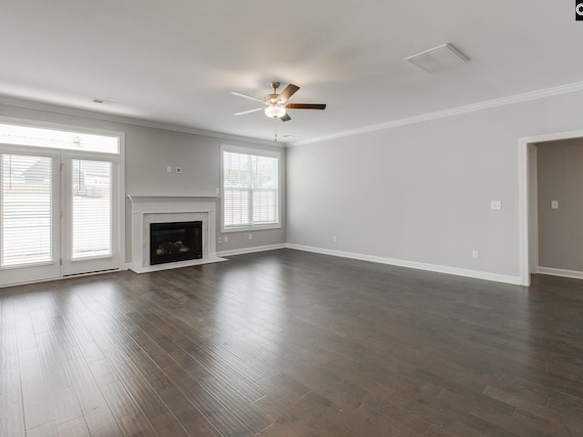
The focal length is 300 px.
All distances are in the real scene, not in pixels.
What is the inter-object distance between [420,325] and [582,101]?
3784 millimetres

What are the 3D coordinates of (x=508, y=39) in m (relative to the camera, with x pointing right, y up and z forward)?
(2.09, 1.73, 2.96)

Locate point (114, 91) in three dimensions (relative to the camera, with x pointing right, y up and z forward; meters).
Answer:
(-2.54, 1.82, 4.29)

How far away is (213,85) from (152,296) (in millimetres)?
3017

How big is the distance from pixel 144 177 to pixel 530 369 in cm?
626

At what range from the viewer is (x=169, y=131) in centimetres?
629

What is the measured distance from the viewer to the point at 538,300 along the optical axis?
3.93 m

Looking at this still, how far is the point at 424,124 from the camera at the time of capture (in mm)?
5626

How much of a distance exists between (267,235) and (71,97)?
507 centimetres

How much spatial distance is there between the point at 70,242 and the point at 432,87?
243 inches

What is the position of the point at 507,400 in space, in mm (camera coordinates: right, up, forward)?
(1381, -1166, 1961)

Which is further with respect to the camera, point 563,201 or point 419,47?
point 563,201

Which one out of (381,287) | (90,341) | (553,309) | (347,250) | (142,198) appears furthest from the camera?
(347,250)

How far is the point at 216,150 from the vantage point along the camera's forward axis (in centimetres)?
705

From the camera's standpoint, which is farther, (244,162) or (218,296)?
(244,162)

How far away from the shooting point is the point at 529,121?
4.50 meters

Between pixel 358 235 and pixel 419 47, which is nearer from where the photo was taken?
pixel 419 47

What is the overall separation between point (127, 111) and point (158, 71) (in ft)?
6.61

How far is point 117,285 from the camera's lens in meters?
4.69

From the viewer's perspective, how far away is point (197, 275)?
5333mm

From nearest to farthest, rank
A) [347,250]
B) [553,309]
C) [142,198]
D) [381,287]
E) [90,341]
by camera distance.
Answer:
1. [90,341]
2. [553,309]
3. [381,287]
4. [142,198]
5. [347,250]

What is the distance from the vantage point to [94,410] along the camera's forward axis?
1.85 metres

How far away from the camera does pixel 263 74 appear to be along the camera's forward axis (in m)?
3.74
